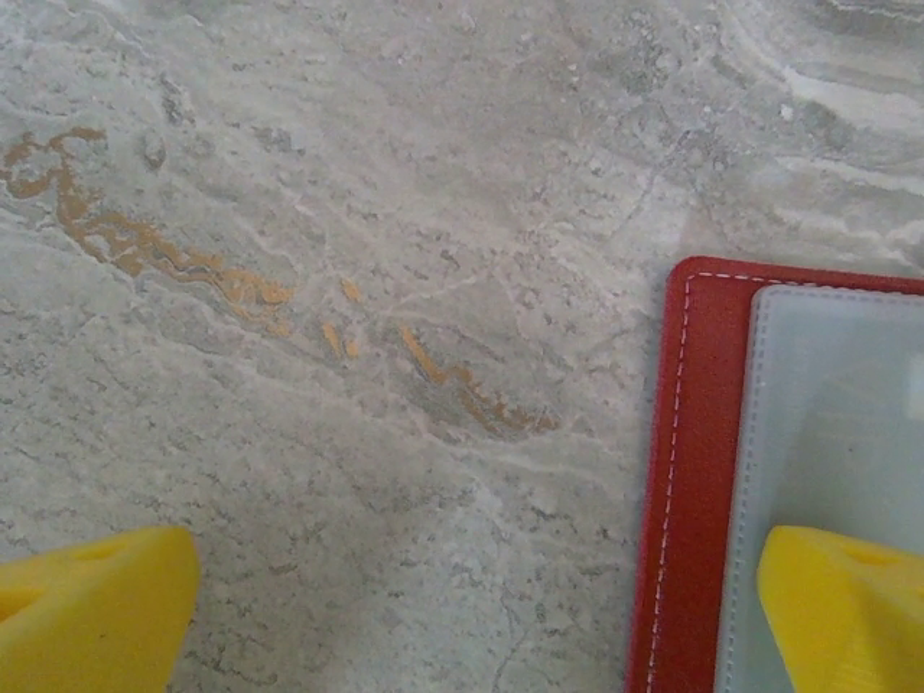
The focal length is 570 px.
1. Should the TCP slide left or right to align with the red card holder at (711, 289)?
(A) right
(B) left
(A)
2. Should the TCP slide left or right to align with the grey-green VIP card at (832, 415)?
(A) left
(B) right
(B)
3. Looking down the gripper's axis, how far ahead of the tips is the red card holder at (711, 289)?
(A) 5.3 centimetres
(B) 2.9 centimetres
(B)
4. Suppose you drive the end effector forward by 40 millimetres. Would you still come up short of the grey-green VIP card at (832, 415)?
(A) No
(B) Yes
(A)
